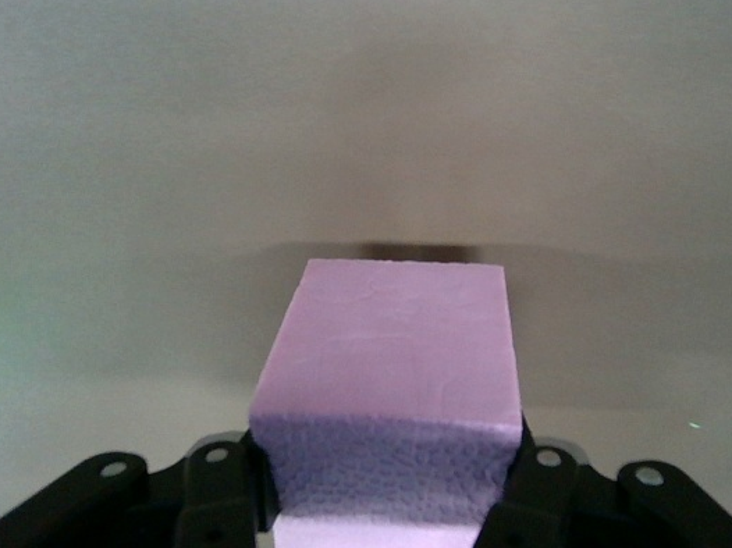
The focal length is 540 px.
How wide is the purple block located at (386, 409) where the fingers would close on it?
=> around 5.7 cm
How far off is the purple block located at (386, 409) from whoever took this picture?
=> around 11.1 cm
